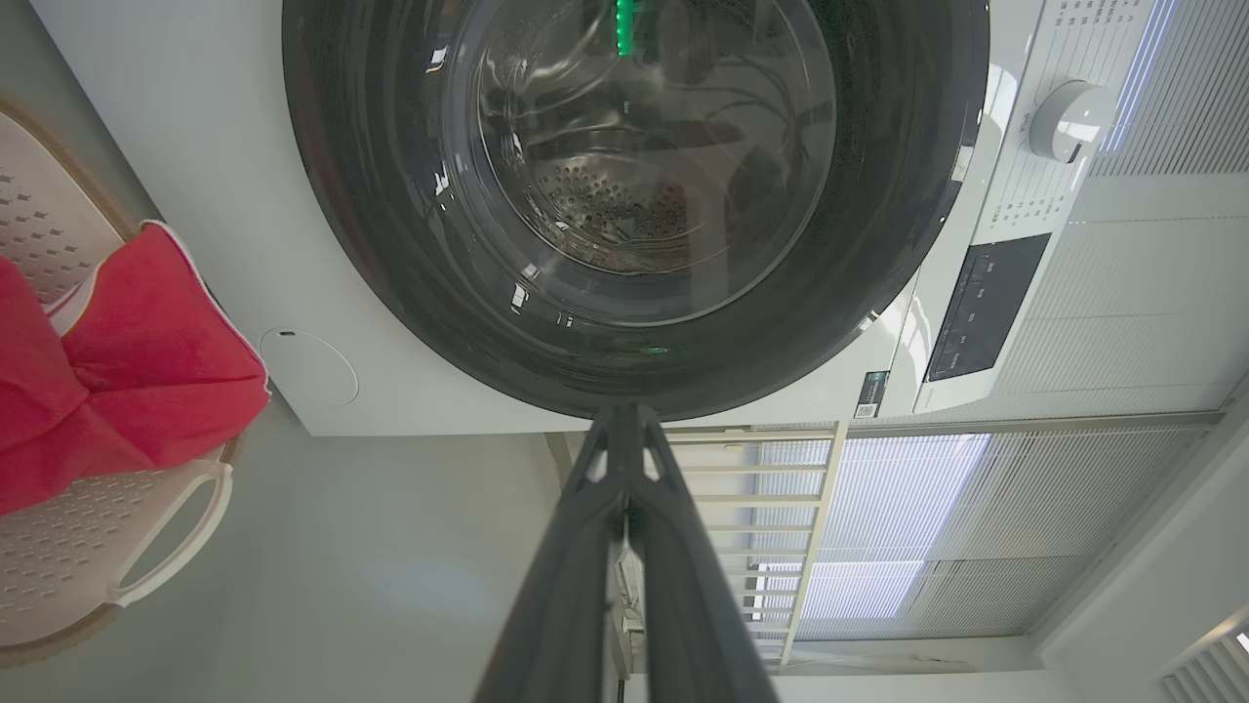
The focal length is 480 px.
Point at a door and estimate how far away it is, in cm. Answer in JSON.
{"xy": [634, 333], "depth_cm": 41.7}
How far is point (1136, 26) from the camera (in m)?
0.29
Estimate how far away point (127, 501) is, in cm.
29.1
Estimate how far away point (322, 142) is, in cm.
32.3
